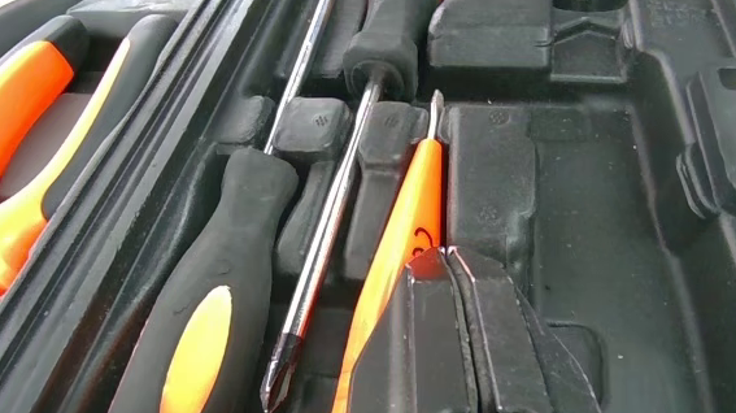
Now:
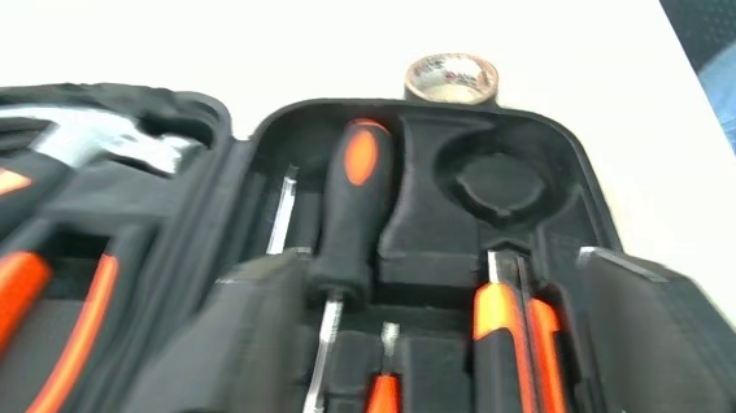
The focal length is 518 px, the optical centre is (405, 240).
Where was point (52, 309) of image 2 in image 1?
[71, 99]
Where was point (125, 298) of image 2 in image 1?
[138, 74]
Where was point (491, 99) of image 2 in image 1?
out of view
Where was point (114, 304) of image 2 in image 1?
[126, 79]
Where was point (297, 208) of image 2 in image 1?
[340, 7]
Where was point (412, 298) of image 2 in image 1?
[468, 84]
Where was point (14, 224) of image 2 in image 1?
[36, 22]
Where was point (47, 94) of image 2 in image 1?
out of view
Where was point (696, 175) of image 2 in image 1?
out of view
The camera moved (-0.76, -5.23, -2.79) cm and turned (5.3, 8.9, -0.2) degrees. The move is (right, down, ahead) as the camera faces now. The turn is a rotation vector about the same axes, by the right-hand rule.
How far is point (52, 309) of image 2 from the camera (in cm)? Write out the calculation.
Same point in image 1: (71, 99)
Lens distortion: small
With the camera's turn undone = (71, 99) rotated by (-5.3, -8.9, 0.2) degrees = (-47, 134)
Disparity in y = 134 - 309 = -175 px
Pixels from centre = 134 - 240 = -106 px
Depth = (focal length · move down - pixels from centre · move ahead) / disparity = (518 · (-5.23) - (-106) · (-2.79)) / (-175) = (-2709.14 - 295.74) / (-175) = -3004.88 / (-175) = 17.2 cm
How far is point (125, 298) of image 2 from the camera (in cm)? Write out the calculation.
Same point in image 1: (138, 74)
Lens distortion: small
With the camera's turn undone = (138, 74) rotated by (-5.3, -8.9, 0.2) degrees = (36, 111)
Disparity in y = 111 - 298 = -187 px
Pixels from centre = 111 - 240 = -129 px
Depth = (focal length · move down - pixels from centre · move ahead) / disparity = (518 · (-5.23) - (-129) · (-2.79)) / (-187) = (-2709.14 - 359.91) / (-187) = -3069.05 / (-187) = 16.4 cm
